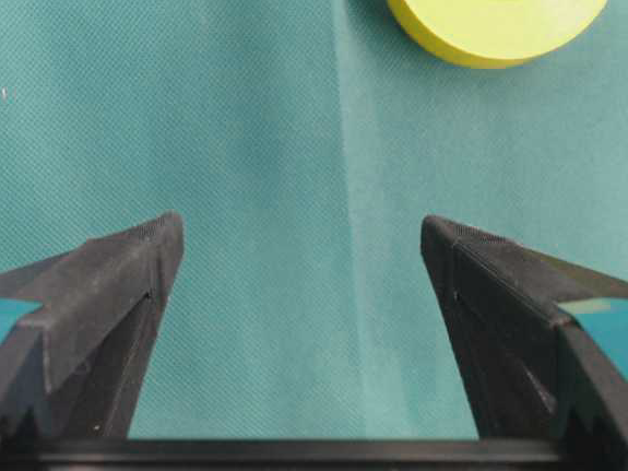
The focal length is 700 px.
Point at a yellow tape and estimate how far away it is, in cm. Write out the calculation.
Pixel: (476, 25)
Opposite edges: (390, 7), (603, 7)
Apparent size = 603 − 390 = 213 px
Physical size ≈ 6.7 cm
Distance = focal length × physical size / apparent size = 700 × 6.7 / 213 = 22.0 cm
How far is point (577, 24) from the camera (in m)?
0.22
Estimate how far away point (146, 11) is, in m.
0.23
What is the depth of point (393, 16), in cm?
23.3
